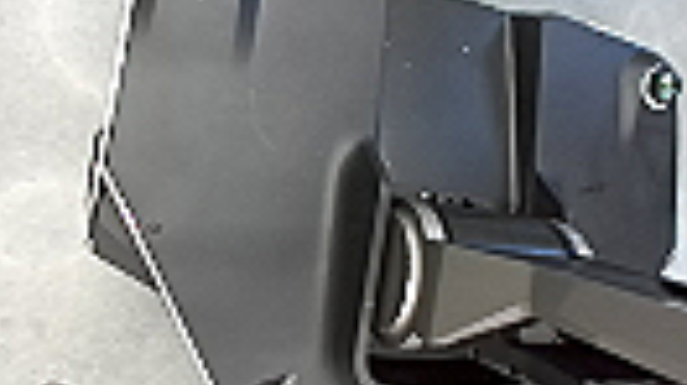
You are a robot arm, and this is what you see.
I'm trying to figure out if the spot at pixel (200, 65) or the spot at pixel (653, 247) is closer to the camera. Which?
spot at pixel (200, 65)
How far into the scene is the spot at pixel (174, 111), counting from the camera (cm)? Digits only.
39.0
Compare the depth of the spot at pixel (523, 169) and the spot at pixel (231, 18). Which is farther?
spot at pixel (523, 169)
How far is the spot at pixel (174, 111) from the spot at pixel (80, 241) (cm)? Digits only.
37.4
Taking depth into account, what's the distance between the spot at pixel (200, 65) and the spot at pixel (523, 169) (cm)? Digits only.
35.3
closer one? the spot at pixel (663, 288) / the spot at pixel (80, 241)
spot at pixel (663, 288)
